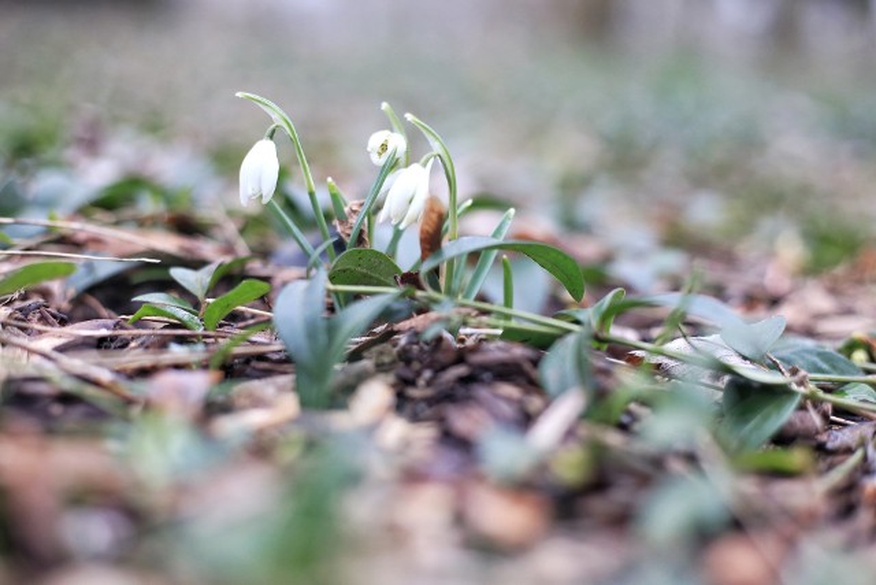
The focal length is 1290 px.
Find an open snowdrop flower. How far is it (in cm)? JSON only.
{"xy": [407, 195], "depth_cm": 45.0}
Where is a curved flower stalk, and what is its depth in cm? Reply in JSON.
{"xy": [303, 163], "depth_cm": 46.2}
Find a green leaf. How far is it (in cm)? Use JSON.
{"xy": [527, 248], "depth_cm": 46.3}
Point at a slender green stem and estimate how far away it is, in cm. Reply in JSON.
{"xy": [451, 189], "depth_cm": 45.8}
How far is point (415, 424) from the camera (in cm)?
40.8
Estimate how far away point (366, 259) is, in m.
0.456
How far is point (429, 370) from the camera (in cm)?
43.7
